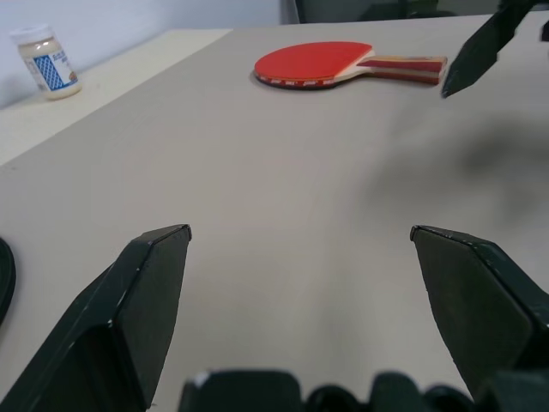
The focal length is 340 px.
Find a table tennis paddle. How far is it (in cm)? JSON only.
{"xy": [321, 64], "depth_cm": 43.5}
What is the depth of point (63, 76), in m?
0.498
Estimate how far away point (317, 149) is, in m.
0.301
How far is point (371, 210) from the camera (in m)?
0.232
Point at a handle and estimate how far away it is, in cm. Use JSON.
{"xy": [416, 69], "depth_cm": 37.3}
